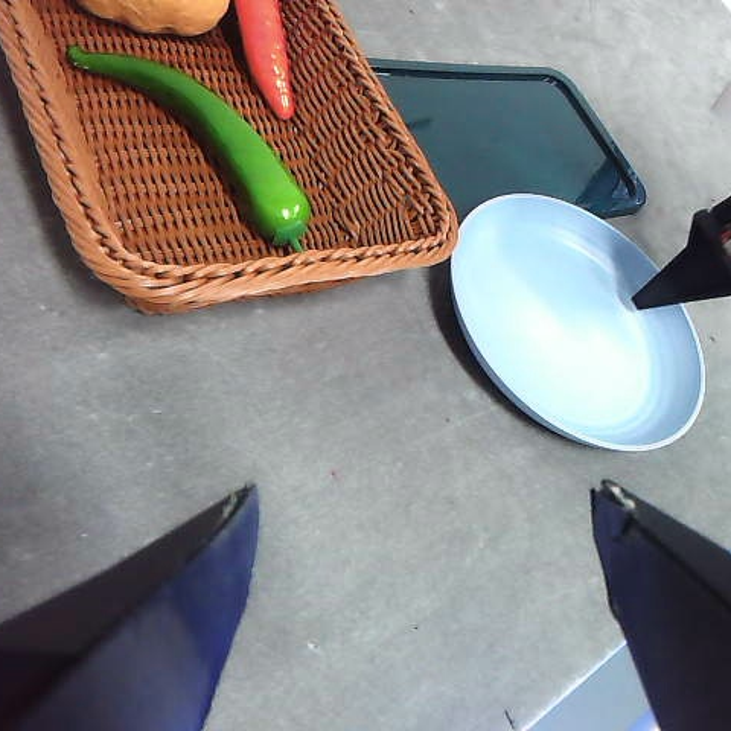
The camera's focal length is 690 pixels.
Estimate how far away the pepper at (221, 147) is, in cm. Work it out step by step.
Actual span ≈ 14.2 cm
Opposite edges: (118, 53), (306, 224)
Span in pixels = √((306 - 118)² + (224 - 53)²) = 254 px
Depth = focal length × actual span / span in pixels = 690 × 14.2 / 254 = 38.6 cm
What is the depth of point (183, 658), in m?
0.10
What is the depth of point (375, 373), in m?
0.39
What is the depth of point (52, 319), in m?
0.32
